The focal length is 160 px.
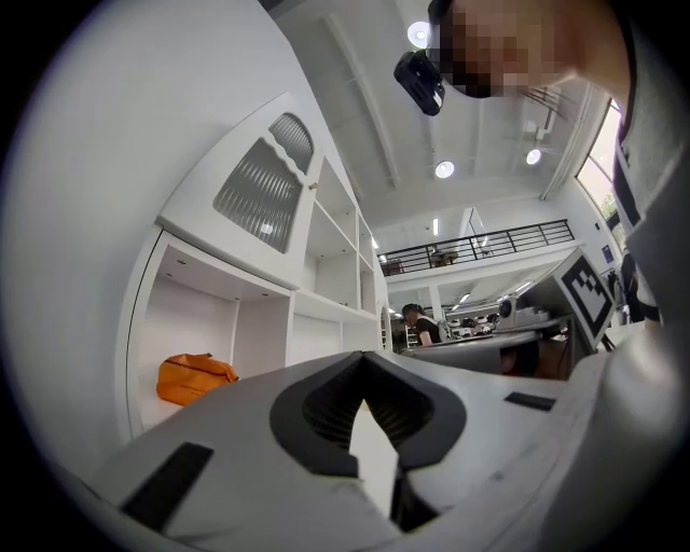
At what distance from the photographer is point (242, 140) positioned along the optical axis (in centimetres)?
24.7

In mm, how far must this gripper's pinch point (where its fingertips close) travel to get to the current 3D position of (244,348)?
398

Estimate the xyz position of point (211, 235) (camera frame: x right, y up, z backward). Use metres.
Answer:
(-0.216, 0.061, -0.201)

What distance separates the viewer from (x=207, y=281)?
27.8cm

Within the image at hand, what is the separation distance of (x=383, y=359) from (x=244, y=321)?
0.426 meters

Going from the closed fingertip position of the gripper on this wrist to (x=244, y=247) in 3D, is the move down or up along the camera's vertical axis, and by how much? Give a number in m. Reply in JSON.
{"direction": "up", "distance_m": 0.103}

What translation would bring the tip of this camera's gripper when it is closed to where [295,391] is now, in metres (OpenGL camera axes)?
(-0.031, 0.004, 0.053)

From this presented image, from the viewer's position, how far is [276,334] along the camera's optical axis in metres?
0.324

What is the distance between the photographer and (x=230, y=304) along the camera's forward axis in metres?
0.411

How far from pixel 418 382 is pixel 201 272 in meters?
0.350

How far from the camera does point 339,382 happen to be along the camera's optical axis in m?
0.076

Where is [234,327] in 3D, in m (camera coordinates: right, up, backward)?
(-0.335, -0.149, -0.393)

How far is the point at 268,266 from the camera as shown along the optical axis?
1.003 ft

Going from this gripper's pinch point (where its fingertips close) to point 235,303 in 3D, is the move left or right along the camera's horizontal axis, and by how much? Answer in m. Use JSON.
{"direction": "left", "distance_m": 0.353}

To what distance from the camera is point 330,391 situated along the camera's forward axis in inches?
2.74

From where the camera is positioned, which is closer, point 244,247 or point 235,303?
point 244,247

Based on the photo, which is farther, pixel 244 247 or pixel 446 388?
pixel 244 247

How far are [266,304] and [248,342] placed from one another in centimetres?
11.4

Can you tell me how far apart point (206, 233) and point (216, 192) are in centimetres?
7.8

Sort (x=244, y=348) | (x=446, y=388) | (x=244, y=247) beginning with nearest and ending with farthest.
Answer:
(x=446, y=388) < (x=244, y=247) < (x=244, y=348)

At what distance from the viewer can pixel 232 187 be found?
23.7 cm

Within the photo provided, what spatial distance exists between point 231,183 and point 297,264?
0.735 feet

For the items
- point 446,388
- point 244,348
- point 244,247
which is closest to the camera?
point 446,388

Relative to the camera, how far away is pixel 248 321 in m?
0.370

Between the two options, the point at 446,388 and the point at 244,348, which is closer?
the point at 446,388

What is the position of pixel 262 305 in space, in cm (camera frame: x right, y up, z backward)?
(-21.9, -7.5, -36.5)

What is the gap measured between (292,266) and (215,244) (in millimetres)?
182
